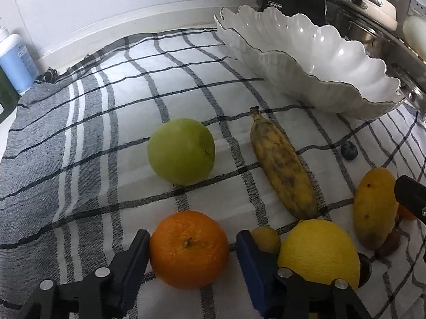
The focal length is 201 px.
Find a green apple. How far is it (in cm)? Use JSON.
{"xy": [181, 151], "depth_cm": 12.4}
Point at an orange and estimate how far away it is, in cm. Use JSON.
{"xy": [189, 249], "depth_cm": 9.6}
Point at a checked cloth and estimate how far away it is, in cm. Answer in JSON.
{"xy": [97, 125], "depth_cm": 19.7}
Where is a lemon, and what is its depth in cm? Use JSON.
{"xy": [320, 253], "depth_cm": 8.3}
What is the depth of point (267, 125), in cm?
15.2
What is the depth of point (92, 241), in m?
0.136
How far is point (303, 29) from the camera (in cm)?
24.7
